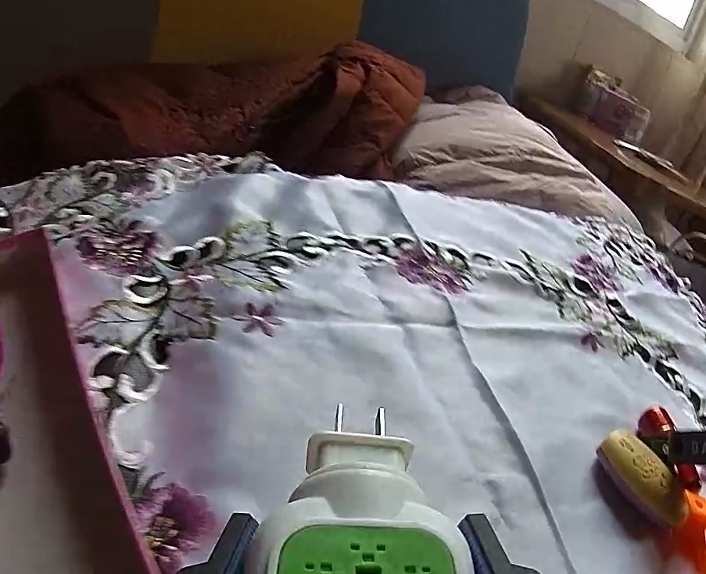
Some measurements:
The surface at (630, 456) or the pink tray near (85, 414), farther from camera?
surface at (630, 456)
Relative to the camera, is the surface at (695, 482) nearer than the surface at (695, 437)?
no
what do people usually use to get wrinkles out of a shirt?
an iron or a steamer
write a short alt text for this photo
a gripper holds a white and green plug over a floral cloth, with rumpled bedding behind it.
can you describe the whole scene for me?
a white cloth with purple flowers and leafy cutwork trim is spread out in front of the camera, with a white and green two-pin plug device held at the bottom. a pink-edged tray sits on the left and a few small colorful items are on the right. behind the cloth there's puffy brown and pale bedding, plus a wooden surface near a window.
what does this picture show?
it shows a two-pronged plug device in a gripper above a flowery white cloth, in a room with bedding in the background.
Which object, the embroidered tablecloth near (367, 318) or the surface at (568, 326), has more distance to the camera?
surface at (568, 326)
